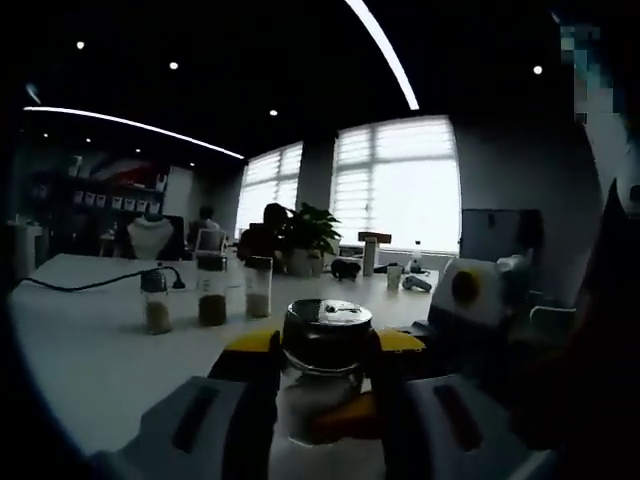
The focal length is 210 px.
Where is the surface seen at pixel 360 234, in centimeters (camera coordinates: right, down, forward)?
(31.6, -4.2, 197.5)

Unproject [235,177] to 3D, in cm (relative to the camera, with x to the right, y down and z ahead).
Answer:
(-211.9, -141.9, 439.1)

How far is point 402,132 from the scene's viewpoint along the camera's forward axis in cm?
241.8

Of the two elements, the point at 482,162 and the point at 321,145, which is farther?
the point at 321,145

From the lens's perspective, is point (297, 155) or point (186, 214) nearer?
point (297, 155)

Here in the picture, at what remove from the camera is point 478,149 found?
1.792 m

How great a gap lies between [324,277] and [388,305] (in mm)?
500

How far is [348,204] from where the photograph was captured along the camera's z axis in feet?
9.193

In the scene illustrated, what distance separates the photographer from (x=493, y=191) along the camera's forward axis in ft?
5.537

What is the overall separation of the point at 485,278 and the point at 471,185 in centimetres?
235.4

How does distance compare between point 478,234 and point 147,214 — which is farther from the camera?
point 478,234

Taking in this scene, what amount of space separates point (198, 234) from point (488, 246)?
10.609ft

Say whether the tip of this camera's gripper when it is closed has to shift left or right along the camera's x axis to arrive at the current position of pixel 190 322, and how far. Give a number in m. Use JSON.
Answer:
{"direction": "left", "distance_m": 0.236}

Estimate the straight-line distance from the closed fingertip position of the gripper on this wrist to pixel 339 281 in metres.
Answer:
0.827

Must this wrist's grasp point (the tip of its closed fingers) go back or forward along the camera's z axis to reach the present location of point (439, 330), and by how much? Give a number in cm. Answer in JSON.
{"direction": "forward", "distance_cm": 2.1}

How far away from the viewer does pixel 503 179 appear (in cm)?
161.0

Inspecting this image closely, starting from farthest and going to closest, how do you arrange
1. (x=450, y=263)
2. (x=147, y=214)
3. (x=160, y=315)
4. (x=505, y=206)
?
(x=505, y=206), (x=147, y=214), (x=160, y=315), (x=450, y=263)

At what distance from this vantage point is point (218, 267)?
1.031ft

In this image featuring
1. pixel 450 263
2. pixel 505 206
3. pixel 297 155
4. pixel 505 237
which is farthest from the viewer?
pixel 297 155

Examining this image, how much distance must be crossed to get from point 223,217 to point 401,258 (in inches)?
157.69

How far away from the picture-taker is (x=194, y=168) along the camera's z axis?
4357mm

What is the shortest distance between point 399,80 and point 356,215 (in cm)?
175.3

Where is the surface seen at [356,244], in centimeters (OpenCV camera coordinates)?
(37.3, 7.1, 265.4)

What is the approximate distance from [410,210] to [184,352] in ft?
8.141

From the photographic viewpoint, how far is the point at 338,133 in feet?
9.655

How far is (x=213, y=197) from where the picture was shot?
15.858ft

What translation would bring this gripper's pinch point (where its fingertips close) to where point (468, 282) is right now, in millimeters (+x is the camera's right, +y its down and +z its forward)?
(107, -18, 3)
